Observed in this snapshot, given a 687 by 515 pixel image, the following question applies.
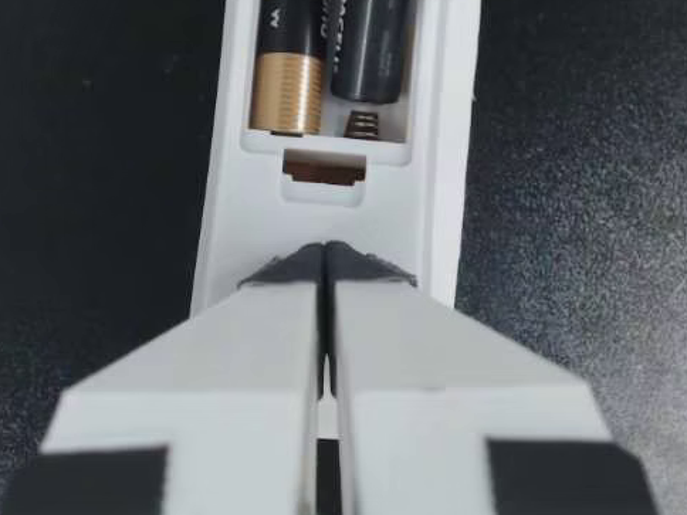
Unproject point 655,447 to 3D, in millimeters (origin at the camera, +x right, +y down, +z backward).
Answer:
(70, 43, -207)

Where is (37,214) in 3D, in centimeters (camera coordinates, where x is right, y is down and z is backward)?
(-6.8, -1.0, -20.2)

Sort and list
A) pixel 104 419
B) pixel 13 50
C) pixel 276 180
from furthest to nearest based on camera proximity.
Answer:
pixel 13 50 → pixel 276 180 → pixel 104 419

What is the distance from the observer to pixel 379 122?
17.3 centimetres

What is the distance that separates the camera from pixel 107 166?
0.20 meters

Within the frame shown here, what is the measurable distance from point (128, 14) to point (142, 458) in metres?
0.16

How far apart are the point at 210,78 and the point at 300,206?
0.190 ft

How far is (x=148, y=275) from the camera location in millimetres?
203

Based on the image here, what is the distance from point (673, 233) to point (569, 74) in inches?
1.71

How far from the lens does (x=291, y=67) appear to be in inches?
6.59

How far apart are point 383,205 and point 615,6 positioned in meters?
0.08

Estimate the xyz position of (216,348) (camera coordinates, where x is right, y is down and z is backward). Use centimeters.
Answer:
(-1.1, 0.8, -7.8)

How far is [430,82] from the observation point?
17.4cm

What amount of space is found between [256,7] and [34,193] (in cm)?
6.8

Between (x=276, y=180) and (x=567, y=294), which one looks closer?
(x=276, y=180)

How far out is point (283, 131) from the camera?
0.17m

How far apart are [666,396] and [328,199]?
0.10 m

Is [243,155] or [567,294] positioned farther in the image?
[567,294]

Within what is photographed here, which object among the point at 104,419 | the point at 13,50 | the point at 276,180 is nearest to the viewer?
the point at 104,419

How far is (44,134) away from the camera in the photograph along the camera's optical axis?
0.20 meters

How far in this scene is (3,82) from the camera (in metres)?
0.20

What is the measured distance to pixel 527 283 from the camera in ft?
0.68

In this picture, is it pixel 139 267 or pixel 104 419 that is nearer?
pixel 104 419
